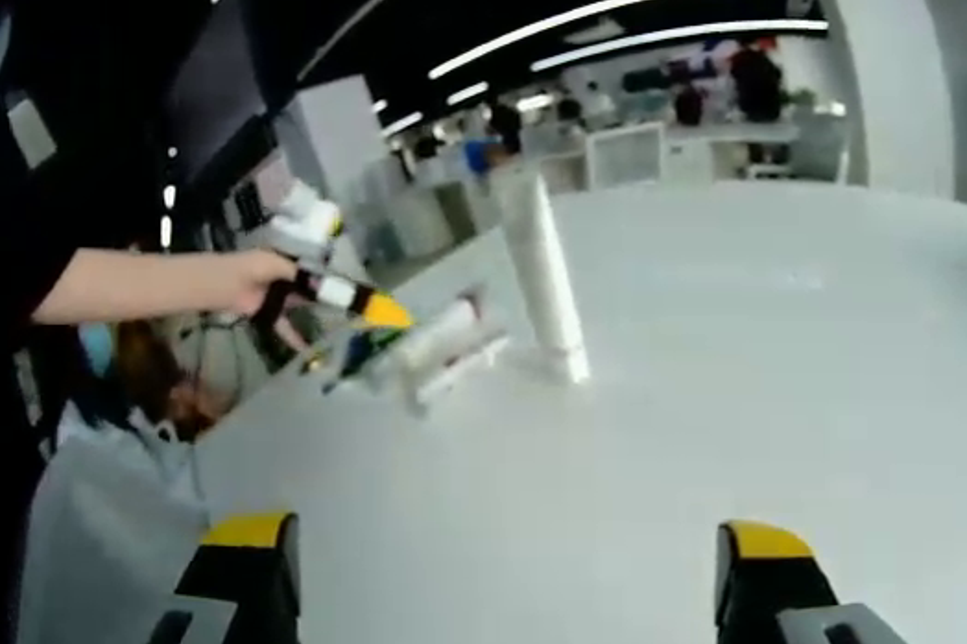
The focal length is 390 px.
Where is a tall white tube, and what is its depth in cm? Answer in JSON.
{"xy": [530, 227], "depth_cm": 28.6}
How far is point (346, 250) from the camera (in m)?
2.119
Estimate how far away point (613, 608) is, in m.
0.169
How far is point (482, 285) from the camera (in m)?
0.650
